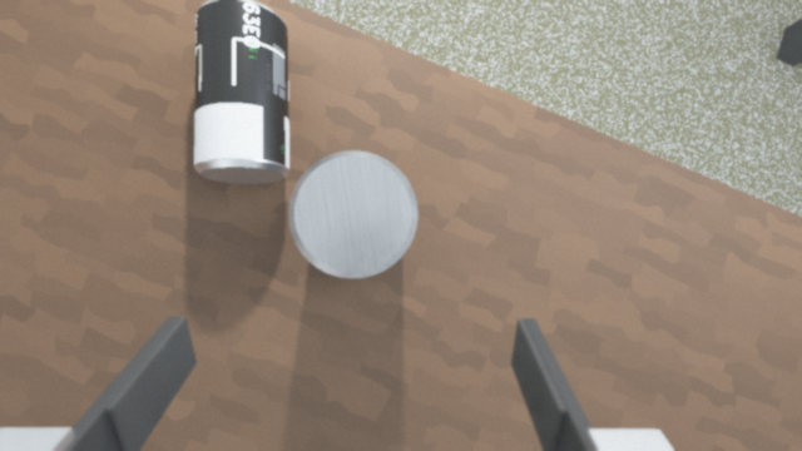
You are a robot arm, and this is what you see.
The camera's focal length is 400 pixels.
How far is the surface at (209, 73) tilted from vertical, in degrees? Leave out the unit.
65

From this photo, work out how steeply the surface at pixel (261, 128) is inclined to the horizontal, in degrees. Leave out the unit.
37

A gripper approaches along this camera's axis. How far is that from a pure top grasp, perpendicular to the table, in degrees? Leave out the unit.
7

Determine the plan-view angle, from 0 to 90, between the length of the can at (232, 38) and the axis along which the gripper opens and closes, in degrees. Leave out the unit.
87

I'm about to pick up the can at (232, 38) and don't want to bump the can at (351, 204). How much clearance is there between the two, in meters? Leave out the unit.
0.030

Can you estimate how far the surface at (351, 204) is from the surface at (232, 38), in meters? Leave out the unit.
0.154

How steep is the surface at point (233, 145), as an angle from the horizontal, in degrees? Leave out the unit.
6

